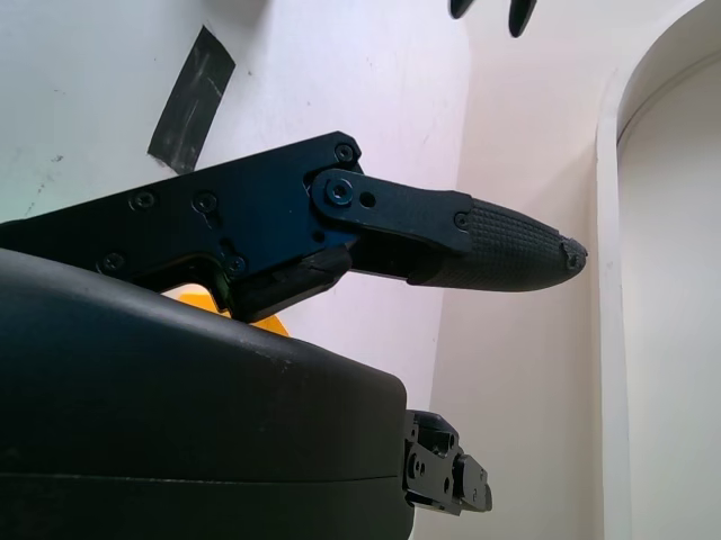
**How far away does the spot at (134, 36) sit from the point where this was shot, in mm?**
193 mm

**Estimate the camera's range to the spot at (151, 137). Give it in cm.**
20.2 cm

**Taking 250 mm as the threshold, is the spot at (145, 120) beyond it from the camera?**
no

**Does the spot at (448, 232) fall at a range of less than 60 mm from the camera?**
no

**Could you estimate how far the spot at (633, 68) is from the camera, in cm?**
70.3 cm

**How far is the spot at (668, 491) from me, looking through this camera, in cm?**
61.8 cm

